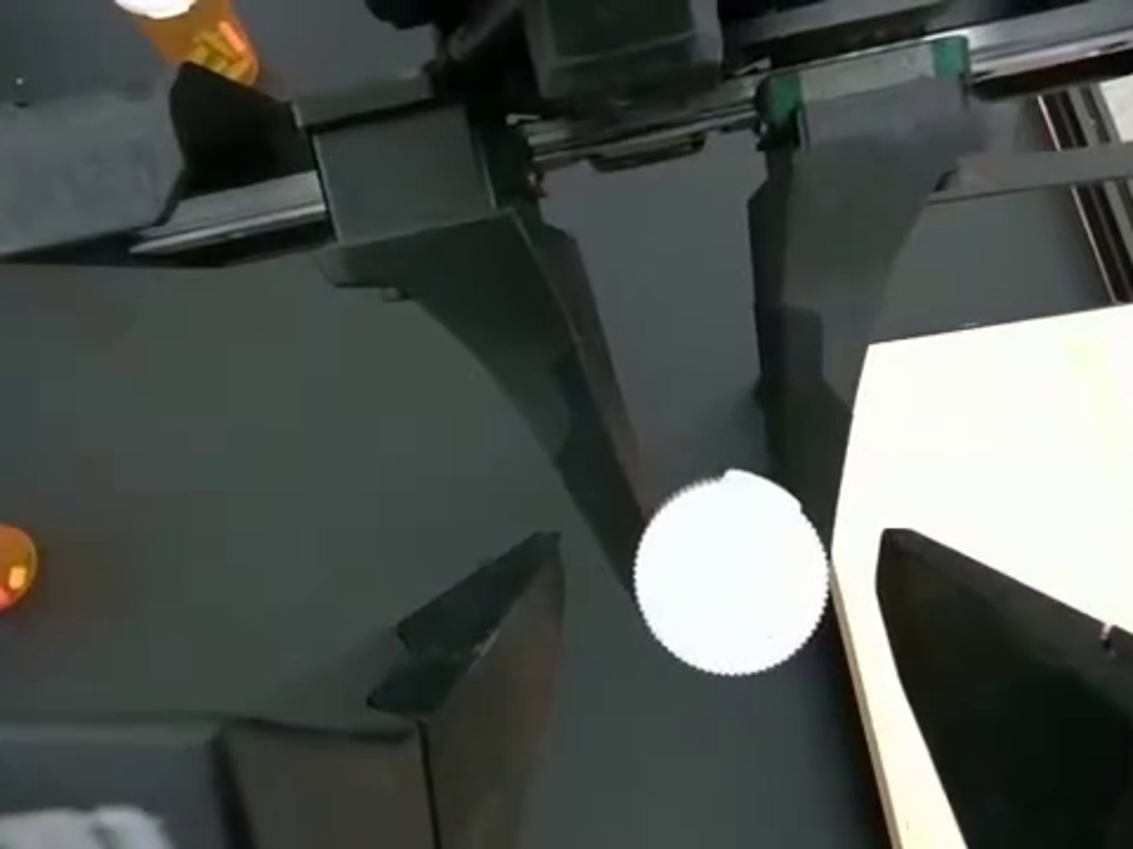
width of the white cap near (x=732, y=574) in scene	26 mm
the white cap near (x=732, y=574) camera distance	104 mm
